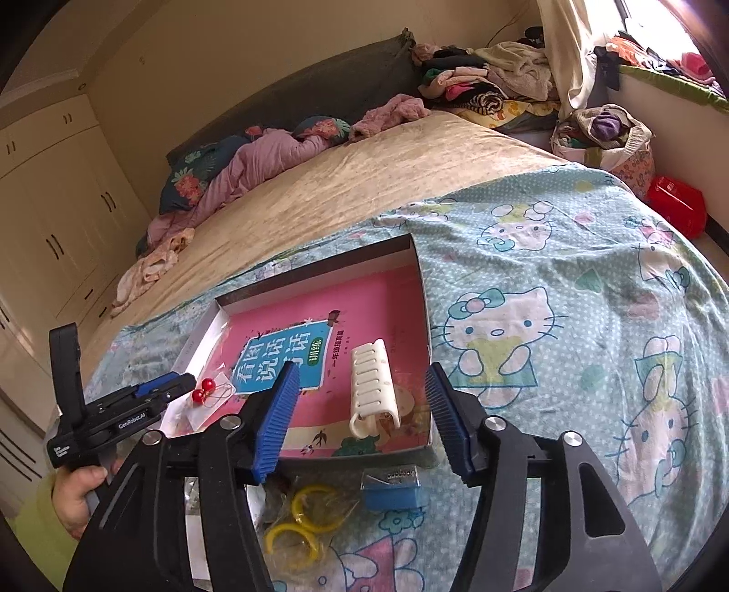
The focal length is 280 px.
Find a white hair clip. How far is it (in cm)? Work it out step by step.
Location: (372, 392)
Edge pixels: (351, 392), (392, 384)
Apparent size = sqrt((392 - 351)^2 + (392 - 384)^2) = 42 px
Physical size: about 2.6 cm
Depth = focal length * physical size / apparent size = 280 * 2.6 / 42 = 17.3 cm
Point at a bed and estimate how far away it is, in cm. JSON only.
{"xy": [570, 283], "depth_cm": 20.2}
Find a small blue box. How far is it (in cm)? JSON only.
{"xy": [392, 490], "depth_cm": 12.0}
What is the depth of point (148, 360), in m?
0.399
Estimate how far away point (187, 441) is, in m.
0.066
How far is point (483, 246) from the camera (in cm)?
28.6
